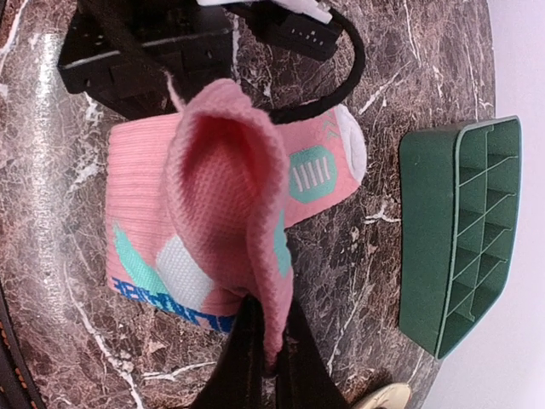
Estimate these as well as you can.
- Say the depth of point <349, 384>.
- about 0.358 m
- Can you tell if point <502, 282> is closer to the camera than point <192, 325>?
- no
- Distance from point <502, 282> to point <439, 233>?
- about 0.280 m
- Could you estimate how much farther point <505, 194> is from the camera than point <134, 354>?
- about 0.131 m
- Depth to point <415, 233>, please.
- about 0.303 m
